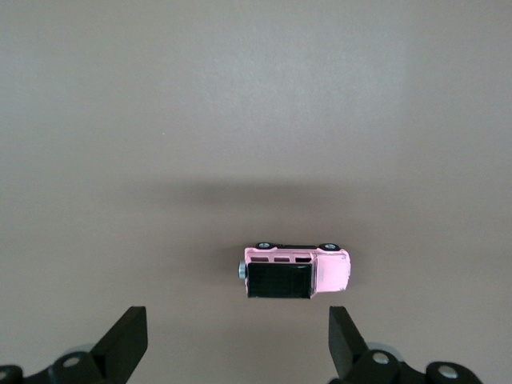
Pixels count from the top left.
The pink jeep toy seen at x=274, y=270, left of the hand or right of it? Reply in plain English.

With respect to the fingers, the pink jeep toy seen at x=274, y=270 is located on the right.

In the direction the gripper is pointing, how far off is the pink jeep toy seen at x=274, y=270 in centimetres? A rough figure will do. Reply in plain English.

Along where the gripper points, the separation between its tips and the pink jeep toy seen at x=274, y=270 is 17 cm.

